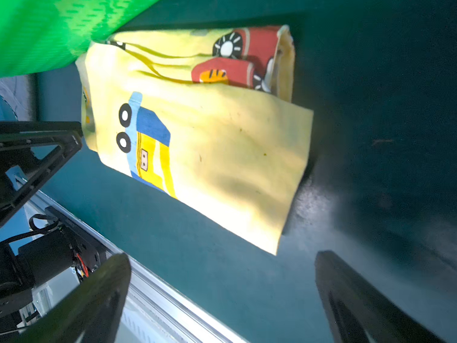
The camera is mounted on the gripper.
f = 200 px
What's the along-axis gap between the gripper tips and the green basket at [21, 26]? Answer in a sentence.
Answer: Along the gripper's pointing direction, the green basket at [21, 26] lies ahead of the fingertips by 0.079 metres.
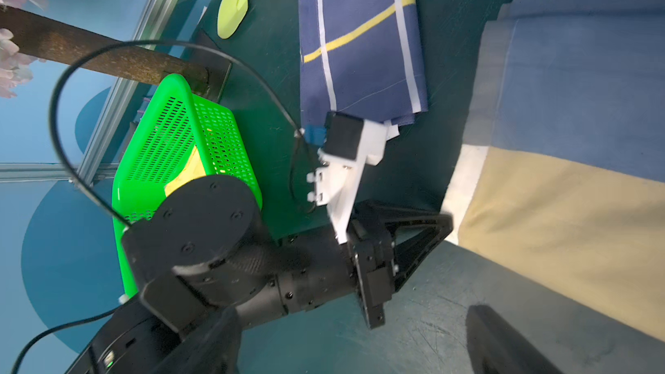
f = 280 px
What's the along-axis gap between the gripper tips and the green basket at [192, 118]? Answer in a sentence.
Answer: Along the gripper's pointing direction, the green basket at [192, 118] lies ahead of the fingertips by 0.300 metres.
